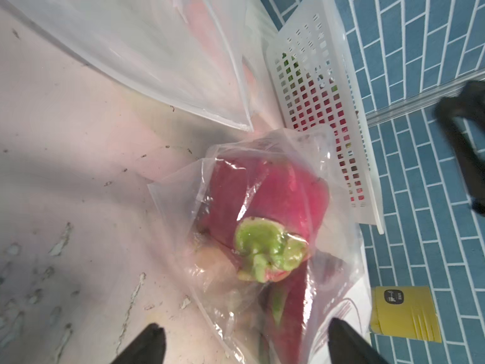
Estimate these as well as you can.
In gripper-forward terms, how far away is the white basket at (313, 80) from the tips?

279 mm.

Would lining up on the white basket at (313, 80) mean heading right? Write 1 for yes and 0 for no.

1

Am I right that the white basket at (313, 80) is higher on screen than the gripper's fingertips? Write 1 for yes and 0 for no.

1.

